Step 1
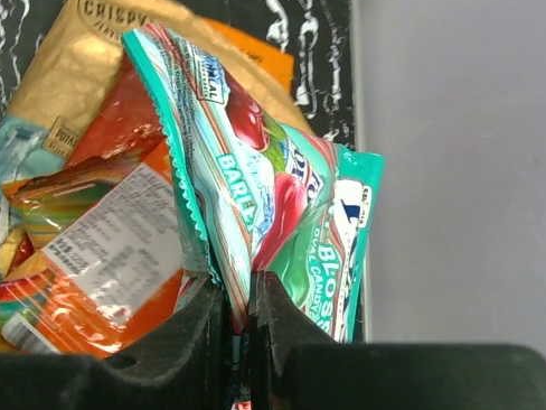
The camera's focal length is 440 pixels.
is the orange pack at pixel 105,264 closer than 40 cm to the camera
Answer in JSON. {"answer": true}
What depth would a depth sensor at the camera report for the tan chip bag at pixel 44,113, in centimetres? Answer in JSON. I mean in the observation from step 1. {"answer_cm": 24.5}
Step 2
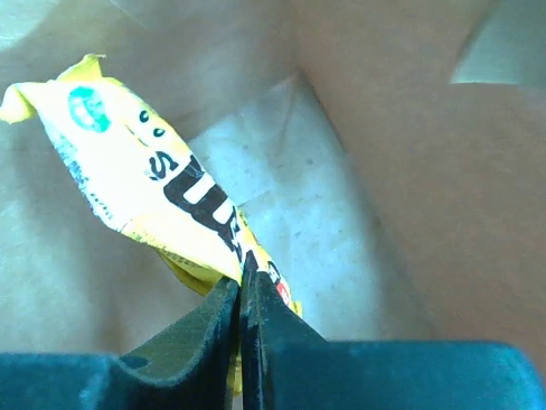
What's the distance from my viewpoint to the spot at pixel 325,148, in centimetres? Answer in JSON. {"answer_cm": 35.9}
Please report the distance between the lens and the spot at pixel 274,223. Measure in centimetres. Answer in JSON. {"answer_cm": 35.2}
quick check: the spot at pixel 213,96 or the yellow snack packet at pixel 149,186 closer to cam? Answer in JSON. {"answer": "yellow snack packet at pixel 149,186"}
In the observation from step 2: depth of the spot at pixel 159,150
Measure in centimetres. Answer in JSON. {"answer_cm": 12.9}
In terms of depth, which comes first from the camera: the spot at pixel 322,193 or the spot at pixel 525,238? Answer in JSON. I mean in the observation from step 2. {"answer": "spot at pixel 525,238"}
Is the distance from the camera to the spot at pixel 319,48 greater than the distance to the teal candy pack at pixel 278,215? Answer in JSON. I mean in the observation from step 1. {"answer": true}
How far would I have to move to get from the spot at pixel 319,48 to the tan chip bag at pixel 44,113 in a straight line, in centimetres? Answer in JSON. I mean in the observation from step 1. {"answer_cm": 28.1}
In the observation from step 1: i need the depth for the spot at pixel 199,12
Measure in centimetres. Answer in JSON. {"answer_cm": 36.0}
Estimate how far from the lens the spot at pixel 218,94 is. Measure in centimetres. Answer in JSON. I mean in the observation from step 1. {"answer_cm": 14.7}
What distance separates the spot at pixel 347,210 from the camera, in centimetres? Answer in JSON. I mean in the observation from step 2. {"answer_cm": 34.7}
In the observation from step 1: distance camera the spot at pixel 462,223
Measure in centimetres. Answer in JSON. {"answer_cm": 41.0}
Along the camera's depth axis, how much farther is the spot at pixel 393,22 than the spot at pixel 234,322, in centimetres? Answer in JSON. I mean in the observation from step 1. {"answer_cm": 37.9}
